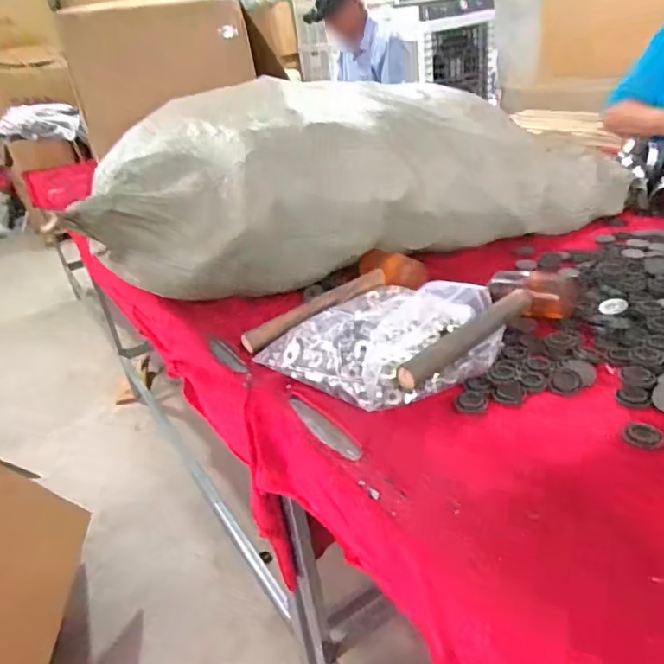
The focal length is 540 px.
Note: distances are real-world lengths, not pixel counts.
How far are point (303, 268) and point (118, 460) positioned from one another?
132.4 cm

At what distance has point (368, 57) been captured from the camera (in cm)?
254.6

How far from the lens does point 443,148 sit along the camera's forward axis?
2.757ft

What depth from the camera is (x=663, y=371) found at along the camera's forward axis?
1.852ft

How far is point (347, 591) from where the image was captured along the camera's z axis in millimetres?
981

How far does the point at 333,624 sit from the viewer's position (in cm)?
94.9

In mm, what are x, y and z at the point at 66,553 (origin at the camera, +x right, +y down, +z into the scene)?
(-528, 440, 1067)

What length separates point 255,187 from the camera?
765 millimetres

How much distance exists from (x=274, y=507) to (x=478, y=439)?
1.105 ft

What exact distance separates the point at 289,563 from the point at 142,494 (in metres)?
1.09

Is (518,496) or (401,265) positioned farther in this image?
(401,265)

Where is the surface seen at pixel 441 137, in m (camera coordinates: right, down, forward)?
(0.170, -0.302, 0.836)

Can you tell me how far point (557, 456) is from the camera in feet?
1.64

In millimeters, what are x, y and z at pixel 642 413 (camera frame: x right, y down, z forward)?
(303, 80, 524)

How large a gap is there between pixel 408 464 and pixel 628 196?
2.648 ft

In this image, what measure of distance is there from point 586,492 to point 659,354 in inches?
8.49

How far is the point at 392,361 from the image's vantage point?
0.60 meters

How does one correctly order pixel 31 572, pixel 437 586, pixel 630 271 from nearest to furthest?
pixel 437 586, pixel 630 271, pixel 31 572

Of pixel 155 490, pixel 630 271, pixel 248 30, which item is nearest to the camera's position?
pixel 630 271

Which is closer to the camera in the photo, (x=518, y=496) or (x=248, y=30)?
(x=518, y=496)

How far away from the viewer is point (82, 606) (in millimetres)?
1124

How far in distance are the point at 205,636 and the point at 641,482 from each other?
1038mm

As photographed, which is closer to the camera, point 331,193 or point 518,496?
point 518,496
